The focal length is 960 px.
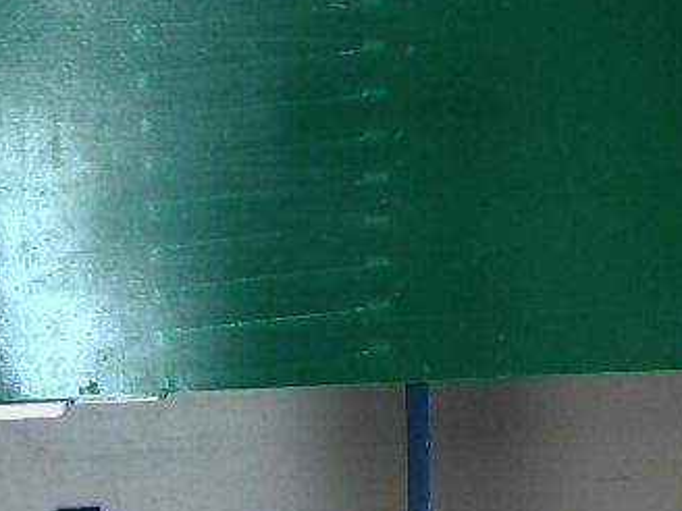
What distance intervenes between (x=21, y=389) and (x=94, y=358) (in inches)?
1.08

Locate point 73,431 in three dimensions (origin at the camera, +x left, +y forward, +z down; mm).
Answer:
(115, 419, 75)

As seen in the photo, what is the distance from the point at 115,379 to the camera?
0.338 m

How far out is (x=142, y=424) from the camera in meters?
0.420

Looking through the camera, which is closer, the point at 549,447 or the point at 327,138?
the point at 327,138

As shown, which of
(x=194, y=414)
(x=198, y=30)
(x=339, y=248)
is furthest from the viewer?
(x=194, y=414)

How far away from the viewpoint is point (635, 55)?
323mm

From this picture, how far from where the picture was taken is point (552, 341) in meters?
0.345

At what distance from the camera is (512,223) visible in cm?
33.5

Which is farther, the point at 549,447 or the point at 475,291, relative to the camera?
the point at 549,447

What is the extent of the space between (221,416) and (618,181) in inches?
7.73

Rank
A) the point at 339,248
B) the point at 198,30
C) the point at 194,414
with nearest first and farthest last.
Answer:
the point at 198,30 < the point at 339,248 < the point at 194,414

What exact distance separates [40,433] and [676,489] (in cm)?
28.3

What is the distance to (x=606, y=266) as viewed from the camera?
0.341 m

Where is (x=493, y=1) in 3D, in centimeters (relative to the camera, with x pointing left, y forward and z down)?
(-5.1, 31.5, -8.5)

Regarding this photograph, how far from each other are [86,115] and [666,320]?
0.214 meters

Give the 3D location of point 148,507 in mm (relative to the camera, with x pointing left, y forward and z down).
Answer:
(85, 431, 110)

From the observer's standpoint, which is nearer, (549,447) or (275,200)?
(275,200)

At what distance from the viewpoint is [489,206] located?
0.333 m

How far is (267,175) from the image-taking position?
32.6cm

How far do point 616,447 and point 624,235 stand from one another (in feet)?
0.452

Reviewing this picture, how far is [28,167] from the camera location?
320 mm

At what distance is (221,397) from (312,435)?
43 millimetres
